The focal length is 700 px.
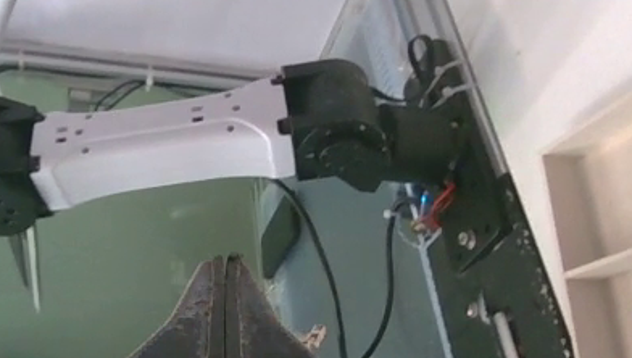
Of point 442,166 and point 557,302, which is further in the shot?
point 442,166

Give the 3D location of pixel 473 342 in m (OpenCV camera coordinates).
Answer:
(0.116, 0.123, 0.535)

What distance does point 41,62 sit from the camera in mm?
830

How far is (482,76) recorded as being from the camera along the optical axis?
56.8 centimetres

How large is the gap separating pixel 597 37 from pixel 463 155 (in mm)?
140

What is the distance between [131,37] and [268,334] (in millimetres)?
801

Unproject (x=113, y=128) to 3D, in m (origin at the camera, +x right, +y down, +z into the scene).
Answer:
(-0.152, -0.038, 0.506)

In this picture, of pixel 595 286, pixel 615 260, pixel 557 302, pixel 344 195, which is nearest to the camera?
pixel 615 260

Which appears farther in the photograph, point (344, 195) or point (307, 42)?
point (307, 42)

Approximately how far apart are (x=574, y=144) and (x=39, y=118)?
37.4cm

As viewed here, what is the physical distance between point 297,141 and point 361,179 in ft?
0.208

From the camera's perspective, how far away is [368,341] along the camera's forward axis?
69.9 cm

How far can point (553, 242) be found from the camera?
0.467m

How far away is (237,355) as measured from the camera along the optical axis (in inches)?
3.58

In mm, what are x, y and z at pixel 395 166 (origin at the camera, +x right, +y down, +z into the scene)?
(59, -9, 547)

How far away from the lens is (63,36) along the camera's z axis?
0.824m

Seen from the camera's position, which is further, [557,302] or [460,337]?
[460,337]

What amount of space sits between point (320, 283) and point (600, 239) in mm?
460

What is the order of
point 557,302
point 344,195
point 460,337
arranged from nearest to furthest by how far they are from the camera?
point 557,302, point 460,337, point 344,195

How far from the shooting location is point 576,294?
1.352 feet

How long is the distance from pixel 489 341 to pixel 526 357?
0.129 ft

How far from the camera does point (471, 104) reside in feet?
1.866

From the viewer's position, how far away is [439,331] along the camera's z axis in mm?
578
